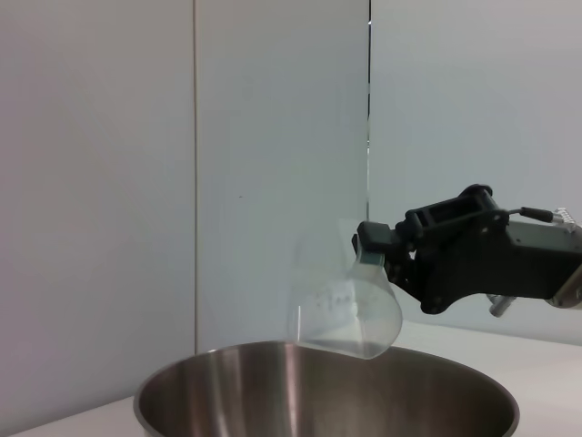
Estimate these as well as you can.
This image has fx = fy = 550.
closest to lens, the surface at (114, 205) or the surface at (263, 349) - The surface at (263, 349).
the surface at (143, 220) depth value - 0.587 meters.
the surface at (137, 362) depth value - 0.585 meters.
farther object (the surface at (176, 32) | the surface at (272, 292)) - The surface at (272, 292).
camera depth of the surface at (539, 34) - 0.796 meters.
